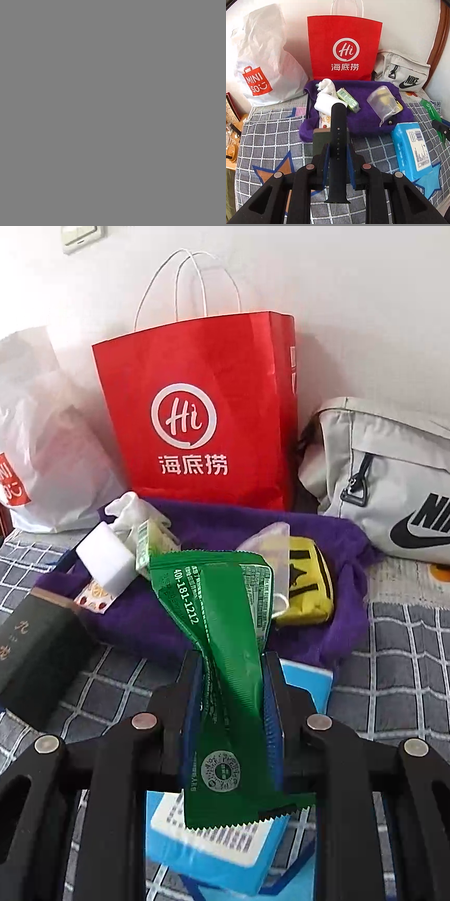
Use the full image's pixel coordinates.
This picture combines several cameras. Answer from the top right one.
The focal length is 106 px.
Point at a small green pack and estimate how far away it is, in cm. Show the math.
Pixel: (348, 100)
Edges: (338, 90), (358, 111)
Size in the image = √((358 - 338)² + (111 - 90)²) = 29 px
True size ≈ 8.6 cm
Distance = focal length × true size / size in the image = 106 × 8.6 / 29 = 31.4 cm
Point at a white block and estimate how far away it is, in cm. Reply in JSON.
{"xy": [326, 106], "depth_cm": 27.6}
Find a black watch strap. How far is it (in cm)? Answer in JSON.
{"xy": [337, 138], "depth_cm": 12.9}
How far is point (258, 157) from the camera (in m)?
0.22
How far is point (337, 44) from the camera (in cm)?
26.0
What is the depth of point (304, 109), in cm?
33.0
